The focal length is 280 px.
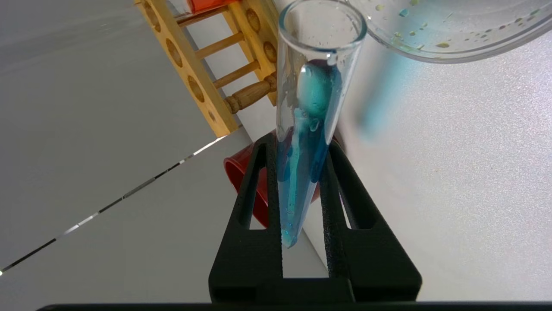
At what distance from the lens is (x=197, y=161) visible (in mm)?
421

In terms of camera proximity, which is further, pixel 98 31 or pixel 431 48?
pixel 98 31

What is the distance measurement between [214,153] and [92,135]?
165mm

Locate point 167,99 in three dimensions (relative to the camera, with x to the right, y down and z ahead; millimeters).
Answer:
(-153, -79, 404)

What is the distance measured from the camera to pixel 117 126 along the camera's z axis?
38.0 cm

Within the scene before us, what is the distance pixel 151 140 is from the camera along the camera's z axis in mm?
396

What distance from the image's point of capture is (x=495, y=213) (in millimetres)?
168

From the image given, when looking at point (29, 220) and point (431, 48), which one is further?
point (29, 220)

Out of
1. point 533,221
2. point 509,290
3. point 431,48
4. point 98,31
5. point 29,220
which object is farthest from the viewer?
point 98,31

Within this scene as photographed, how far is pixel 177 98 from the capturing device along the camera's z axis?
40.9 cm

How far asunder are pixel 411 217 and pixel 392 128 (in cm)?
8.6

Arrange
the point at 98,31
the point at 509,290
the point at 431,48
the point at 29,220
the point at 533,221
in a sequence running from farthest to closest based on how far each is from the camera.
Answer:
1. the point at 98,31
2. the point at 29,220
3. the point at 509,290
4. the point at 533,221
5. the point at 431,48

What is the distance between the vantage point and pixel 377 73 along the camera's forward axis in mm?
181

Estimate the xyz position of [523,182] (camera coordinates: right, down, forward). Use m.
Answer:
(0.132, 0.015, 0.145)

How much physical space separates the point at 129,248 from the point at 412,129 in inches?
15.11

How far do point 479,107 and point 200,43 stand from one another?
35.5 cm

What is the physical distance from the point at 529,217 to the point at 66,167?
0.46 meters

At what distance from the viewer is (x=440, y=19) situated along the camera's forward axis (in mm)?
118

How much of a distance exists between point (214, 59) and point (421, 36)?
317 millimetres

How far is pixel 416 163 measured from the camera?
0.20m

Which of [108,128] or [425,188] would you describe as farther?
[108,128]

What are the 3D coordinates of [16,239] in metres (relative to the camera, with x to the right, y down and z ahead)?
(-0.313, 0.105, 0.336)

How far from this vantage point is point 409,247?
0.26m
